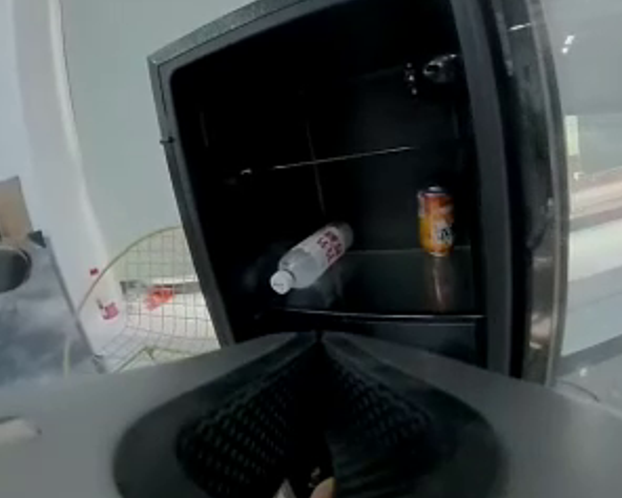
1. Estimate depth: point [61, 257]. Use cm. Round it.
99
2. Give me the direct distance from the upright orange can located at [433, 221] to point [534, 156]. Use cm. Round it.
35
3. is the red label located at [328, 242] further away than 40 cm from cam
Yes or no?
yes
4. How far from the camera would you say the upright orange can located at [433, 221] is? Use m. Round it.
0.51
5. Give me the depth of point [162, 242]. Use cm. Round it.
114
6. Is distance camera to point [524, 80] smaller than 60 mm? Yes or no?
no
